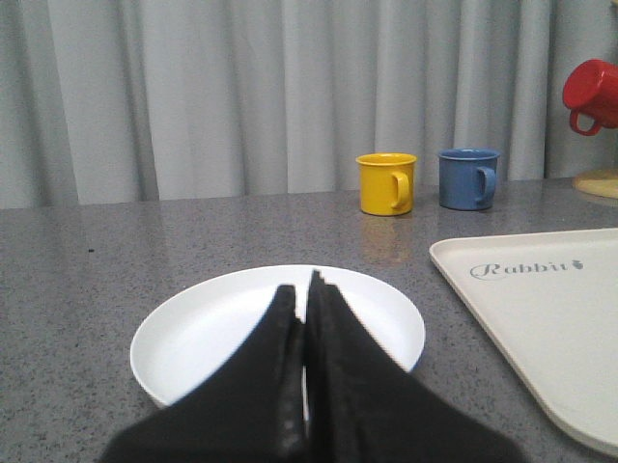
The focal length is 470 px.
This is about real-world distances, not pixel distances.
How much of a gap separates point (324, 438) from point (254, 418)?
0.73 inches

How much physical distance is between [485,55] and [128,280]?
57.6 cm

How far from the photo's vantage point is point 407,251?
0.476 metres

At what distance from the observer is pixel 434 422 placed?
2.51 inches

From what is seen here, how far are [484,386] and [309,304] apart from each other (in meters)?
0.190

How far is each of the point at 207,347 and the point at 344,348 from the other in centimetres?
25.6

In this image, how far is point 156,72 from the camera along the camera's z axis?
0.676 metres

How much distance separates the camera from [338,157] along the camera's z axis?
741mm

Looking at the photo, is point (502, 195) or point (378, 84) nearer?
point (502, 195)

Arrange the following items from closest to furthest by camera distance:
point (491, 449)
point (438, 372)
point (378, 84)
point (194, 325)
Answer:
point (491, 449)
point (438, 372)
point (194, 325)
point (378, 84)

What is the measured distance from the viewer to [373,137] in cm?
73.8

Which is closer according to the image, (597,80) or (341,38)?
(597,80)

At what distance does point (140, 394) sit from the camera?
0.915 feet

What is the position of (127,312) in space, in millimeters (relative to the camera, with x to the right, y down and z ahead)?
(-145, 81, 380)

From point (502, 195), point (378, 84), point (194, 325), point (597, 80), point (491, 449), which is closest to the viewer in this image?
point (491, 449)

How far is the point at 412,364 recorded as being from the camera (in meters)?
0.266

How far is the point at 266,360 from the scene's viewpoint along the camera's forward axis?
0.082 m

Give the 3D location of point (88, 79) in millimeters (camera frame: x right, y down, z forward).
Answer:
(-313, -185, 674)

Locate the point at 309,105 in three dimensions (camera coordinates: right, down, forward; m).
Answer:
(-0.001, -0.156, 0.704)

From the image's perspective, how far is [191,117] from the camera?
0.698m

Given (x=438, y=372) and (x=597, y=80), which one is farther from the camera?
(x=597, y=80)

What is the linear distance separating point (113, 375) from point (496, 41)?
26.47 inches

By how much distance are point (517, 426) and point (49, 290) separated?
0.386 metres
